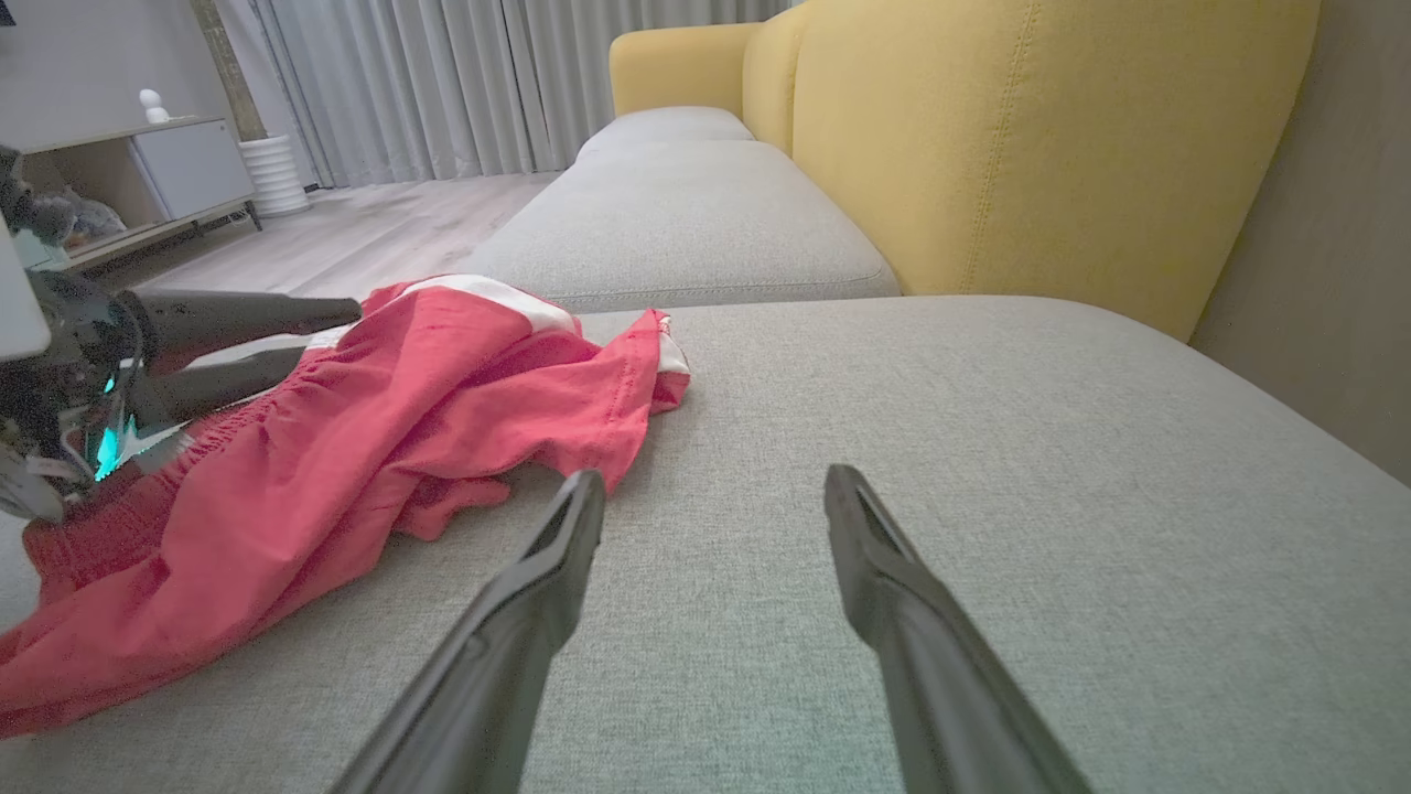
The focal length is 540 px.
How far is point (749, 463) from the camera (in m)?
0.255
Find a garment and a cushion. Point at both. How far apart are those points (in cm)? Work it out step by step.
Garment: at (463, 387), depth ≈ 23.3 cm
Cushion: at (688, 222), depth ≈ 68.9 cm
Offset across the image ≈ 26.8 cm
Depth offset = 68.9 - 23.3 = 45.6 cm
Straight-line distance = √(offset across the image² + depth offset²) = √(26.8² + 45.6²) = 52.9 cm
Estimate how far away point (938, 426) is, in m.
0.276
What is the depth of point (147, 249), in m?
2.283
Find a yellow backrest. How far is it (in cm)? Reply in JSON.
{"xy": [1036, 136], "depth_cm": 48.2}
